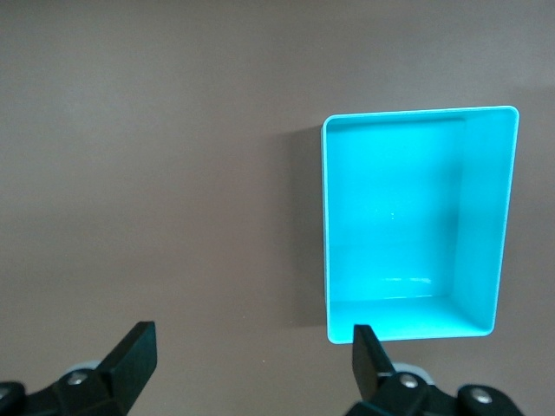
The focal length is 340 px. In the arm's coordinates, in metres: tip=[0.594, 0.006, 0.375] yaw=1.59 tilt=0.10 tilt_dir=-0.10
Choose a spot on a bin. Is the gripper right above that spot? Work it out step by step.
Bin: at (481, 217)
Going straight down, the gripper lands at: (273, 195)
Error right in the image ~ 0.302 m
Error up in the image ~ -0.026 m
Image right, in the arm's axes = (cos(yaw), sin(yaw)) = (cos(1.59), sin(1.59)) = (-0.019, 1.000)
Image up, in the arm's axes = (-sin(yaw), cos(yaw)) = (-1.000, -0.019)
Move = error right * image right + error up * image up = 0.302 * (-0.019, 1.000) + (-0.026) * (-1.000, -0.019) = (0.020, 0.302) m
New position = tip + move = (0.594, 0.006) + (0.020, 0.302) = (0.614, 0.308) m
Length of the move = sqrt(0.020**2 + 0.302**2) = 0.303 m
Lined up (within 0.02 m)? 0.303 >= 0.02, so no
